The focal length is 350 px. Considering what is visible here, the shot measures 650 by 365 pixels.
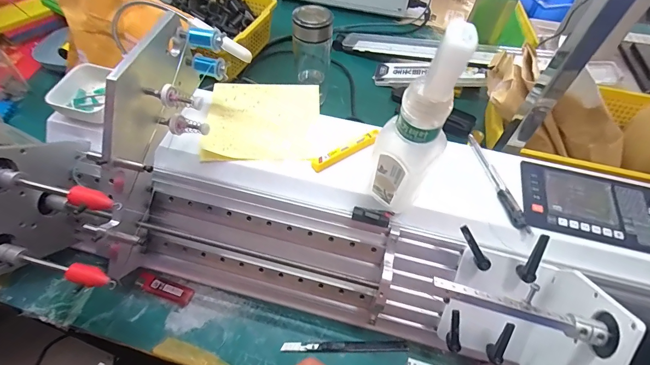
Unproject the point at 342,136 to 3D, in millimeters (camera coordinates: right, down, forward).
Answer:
(24, -64, 480)

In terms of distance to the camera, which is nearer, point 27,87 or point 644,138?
point 644,138

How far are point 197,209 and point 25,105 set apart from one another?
503 mm

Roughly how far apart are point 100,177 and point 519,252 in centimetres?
49.6

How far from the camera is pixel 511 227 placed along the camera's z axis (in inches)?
15.41

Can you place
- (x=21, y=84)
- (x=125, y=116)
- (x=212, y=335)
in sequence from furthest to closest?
(x=21, y=84) → (x=212, y=335) → (x=125, y=116)

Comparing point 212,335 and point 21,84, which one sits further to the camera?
point 21,84

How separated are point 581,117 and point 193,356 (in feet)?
1.988

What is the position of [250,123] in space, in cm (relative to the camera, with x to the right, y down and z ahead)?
(-9.9, -7.8, 46.0)

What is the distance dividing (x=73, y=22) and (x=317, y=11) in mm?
382

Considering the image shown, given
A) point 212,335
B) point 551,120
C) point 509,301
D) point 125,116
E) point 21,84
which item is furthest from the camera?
point 21,84

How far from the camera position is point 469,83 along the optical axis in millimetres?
697

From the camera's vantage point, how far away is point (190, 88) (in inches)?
17.46

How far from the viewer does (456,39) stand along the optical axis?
0.238 metres

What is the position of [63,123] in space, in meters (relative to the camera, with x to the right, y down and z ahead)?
(-0.331, -0.074, 0.438)

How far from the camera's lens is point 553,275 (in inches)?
14.49

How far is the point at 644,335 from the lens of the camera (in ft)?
0.832

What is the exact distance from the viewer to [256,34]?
0.731m

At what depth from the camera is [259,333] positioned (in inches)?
17.18

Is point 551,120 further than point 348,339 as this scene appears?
Yes

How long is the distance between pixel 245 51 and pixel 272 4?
13.44 inches

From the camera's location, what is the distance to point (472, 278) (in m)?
0.381

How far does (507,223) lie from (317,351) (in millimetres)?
273
